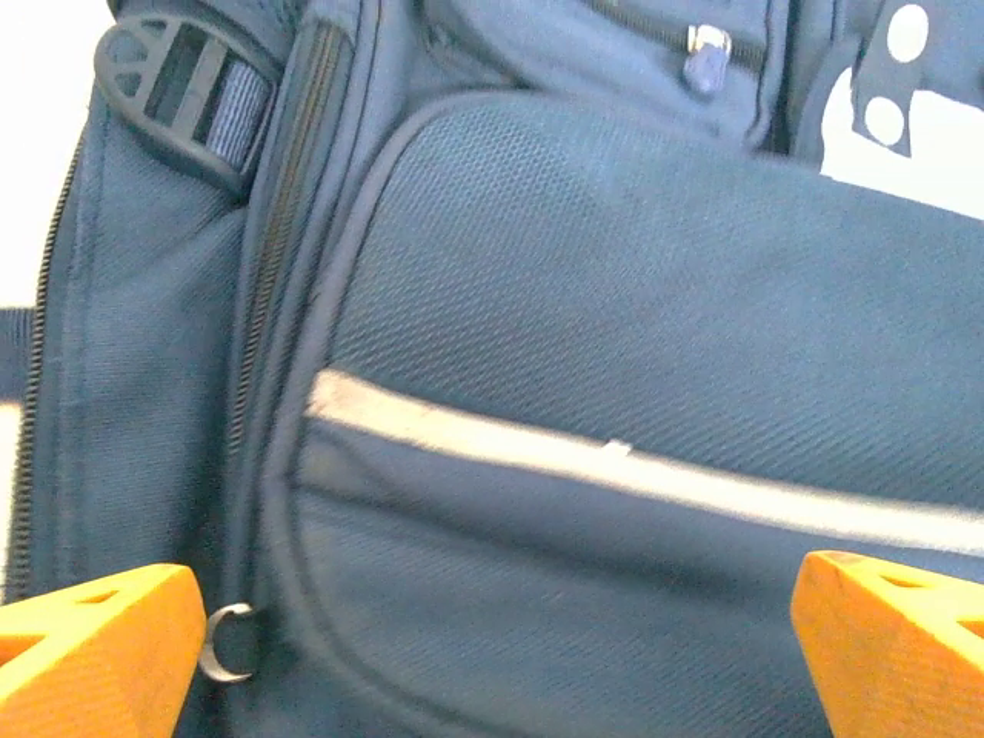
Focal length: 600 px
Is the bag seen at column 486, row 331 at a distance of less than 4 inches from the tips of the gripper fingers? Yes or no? yes
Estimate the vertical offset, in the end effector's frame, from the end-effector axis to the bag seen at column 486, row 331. up by 1.0 inches
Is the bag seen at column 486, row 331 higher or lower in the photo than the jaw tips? higher
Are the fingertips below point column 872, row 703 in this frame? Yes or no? no
